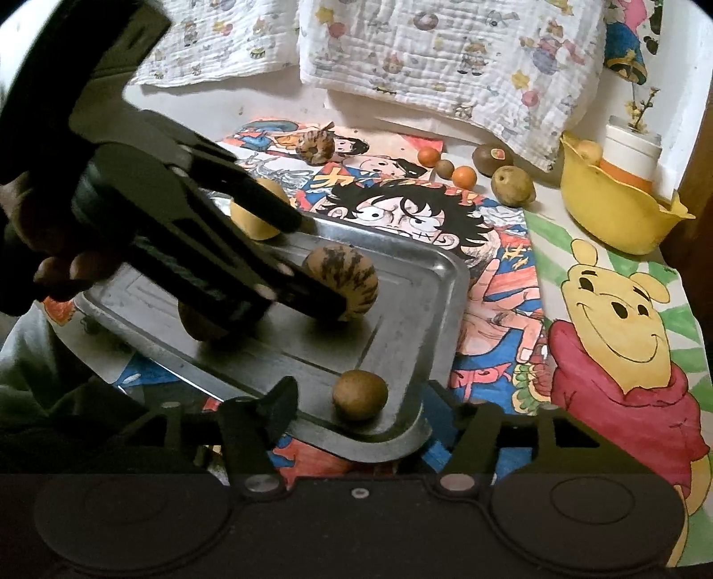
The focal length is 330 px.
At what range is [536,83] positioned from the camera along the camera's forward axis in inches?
13.33

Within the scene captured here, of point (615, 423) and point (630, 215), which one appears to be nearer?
point (615, 423)

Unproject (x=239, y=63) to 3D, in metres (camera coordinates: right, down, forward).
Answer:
(-0.224, -0.455, 0.465)

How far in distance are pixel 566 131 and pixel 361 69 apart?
323 mm

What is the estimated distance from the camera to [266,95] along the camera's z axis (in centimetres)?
53.3

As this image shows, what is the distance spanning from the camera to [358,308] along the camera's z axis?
214mm

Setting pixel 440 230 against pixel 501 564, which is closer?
pixel 501 564

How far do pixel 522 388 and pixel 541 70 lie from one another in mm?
436

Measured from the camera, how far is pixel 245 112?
0.572m

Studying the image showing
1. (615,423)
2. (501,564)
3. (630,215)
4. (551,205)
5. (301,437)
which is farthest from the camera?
(551,205)

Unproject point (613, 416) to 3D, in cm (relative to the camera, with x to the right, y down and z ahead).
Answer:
(19.1, 8.2, 18.8)

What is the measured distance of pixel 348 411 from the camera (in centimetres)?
16.9

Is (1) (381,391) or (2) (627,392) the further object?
(2) (627,392)

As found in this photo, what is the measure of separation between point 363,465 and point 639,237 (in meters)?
0.405

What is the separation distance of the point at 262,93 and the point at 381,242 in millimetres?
478

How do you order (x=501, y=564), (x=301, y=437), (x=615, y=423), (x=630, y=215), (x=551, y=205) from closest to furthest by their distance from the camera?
(x=501, y=564) → (x=301, y=437) → (x=615, y=423) → (x=630, y=215) → (x=551, y=205)

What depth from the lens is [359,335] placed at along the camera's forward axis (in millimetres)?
229

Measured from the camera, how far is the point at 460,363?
0.203 metres

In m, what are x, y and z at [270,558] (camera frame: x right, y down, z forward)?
(-0.013, 0.037, 0.038)

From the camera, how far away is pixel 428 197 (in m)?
0.374

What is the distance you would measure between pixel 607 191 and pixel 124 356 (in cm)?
49.7

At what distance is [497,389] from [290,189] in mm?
322

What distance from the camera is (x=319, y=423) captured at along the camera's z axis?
0.589 feet
